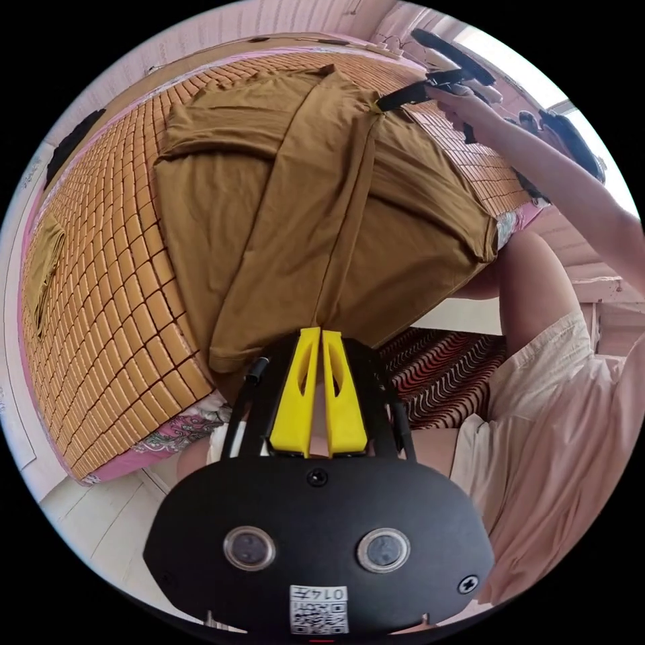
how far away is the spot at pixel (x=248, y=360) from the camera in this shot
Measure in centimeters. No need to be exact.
17
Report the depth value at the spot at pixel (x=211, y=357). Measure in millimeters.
158
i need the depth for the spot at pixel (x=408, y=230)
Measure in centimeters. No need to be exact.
20
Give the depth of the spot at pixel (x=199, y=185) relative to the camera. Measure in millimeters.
152
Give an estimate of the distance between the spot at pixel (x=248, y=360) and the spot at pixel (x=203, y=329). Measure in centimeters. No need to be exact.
5
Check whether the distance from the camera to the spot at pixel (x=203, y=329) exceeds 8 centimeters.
Yes
